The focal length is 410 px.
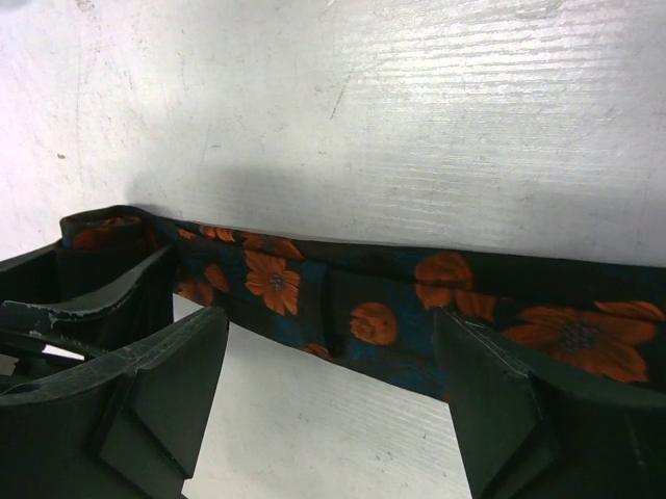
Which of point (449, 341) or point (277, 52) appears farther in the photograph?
point (277, 52)

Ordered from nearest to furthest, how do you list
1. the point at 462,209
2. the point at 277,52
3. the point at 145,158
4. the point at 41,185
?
the point at 462,209, the point at 277,52, the point at 145,158, the point at 41,185

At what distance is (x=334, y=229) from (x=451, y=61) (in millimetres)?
84

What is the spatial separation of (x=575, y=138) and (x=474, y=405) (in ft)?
0.276

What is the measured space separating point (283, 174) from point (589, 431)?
158 mm

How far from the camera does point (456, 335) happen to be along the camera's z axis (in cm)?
12.6

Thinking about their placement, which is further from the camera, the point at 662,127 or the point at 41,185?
the point at 41,185

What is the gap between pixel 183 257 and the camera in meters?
0.249

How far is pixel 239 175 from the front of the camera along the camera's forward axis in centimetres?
21.1

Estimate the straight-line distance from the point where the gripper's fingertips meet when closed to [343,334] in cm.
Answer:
4.8

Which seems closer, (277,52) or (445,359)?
(445,359)

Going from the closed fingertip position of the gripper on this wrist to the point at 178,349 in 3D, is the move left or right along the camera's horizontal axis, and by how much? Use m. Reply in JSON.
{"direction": "left", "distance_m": 0.036}

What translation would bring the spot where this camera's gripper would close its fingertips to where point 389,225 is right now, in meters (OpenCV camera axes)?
(0.027, -0.028, 0.020)

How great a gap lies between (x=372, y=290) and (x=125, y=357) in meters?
0.103

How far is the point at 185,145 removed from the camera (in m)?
0.228

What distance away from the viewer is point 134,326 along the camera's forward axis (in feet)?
0.688

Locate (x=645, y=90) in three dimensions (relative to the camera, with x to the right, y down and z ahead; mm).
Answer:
(85, -42, 109)

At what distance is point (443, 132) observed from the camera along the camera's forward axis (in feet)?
0.473

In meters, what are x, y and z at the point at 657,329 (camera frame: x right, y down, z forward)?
(0.093, 0.023, 0.116)

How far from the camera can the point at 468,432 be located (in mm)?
115

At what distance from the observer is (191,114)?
217 millimetres

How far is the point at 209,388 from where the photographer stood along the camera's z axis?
0.131 m

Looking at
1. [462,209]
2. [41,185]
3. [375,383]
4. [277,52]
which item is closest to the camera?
[462,209]

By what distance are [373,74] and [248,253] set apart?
0.355 ft

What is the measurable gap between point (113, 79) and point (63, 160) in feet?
0.367

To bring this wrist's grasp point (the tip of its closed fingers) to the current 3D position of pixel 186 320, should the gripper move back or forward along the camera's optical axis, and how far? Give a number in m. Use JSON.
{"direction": "back", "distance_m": 0.026}

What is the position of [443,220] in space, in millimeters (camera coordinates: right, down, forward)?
(43, -10, 155)
